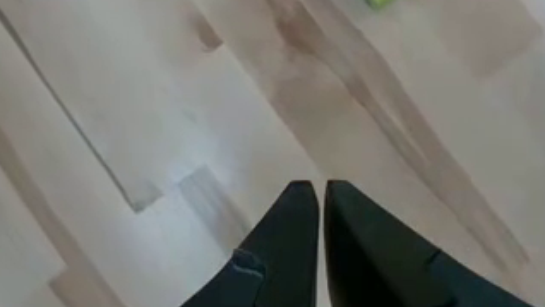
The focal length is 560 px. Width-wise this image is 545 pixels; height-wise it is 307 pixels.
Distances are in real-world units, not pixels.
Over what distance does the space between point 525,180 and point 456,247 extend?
4.7 cm

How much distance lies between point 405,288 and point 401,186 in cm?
21.6

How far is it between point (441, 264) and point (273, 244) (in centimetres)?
2.2

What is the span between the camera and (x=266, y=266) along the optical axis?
72 millimetres

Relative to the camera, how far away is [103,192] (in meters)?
0.286

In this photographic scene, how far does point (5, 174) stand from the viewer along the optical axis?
28.9 centimetres

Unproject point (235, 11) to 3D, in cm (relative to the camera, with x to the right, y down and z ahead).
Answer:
(-1.9, -7.3, 28.3)

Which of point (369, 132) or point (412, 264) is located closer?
point (412, 264)

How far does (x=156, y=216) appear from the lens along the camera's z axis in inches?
11.20

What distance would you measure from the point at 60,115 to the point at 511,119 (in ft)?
0.749

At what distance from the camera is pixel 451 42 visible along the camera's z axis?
27.7 centimetres

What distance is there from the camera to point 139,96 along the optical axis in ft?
0.936

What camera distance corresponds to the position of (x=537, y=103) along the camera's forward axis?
27.4 centimetres

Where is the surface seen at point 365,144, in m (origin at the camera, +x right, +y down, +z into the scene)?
(0.047, -0.005, 0.279)

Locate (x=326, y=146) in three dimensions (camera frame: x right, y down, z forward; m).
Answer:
(0.027, -0.004, 0.280)

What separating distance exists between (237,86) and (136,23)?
63 mm

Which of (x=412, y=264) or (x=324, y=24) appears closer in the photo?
(x=412, y=264)

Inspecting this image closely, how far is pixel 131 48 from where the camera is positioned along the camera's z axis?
28.6 cm

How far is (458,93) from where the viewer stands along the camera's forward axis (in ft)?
0.906

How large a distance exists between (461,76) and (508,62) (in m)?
0.024
